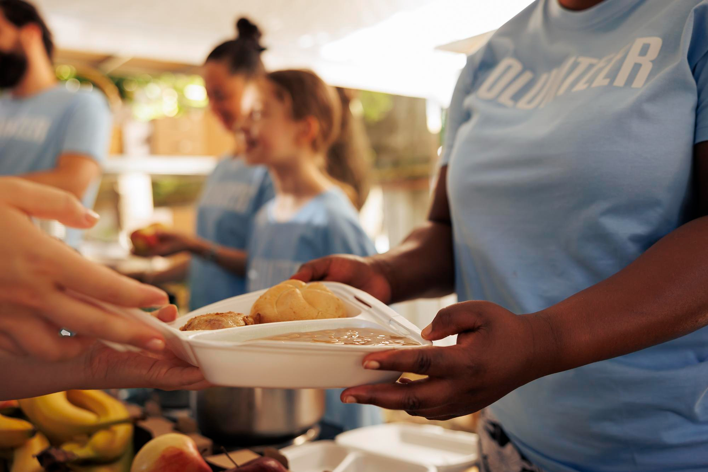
Input: What's the z-distance of the bread roll at pixel (297, 302) from the camera (centimetres)?
Output: 79.1 centimeters
Input: How far off is the white foam food container at pixel (284, 356) from whoever took this picture (centimetres)?
Output: 66.3 centimeters
Input: Measure how much further back the white plastic lid at pixel (415, 444) is relative to pixel (583, 31). Measure in centimetres.
Output: 29.2 centimeters
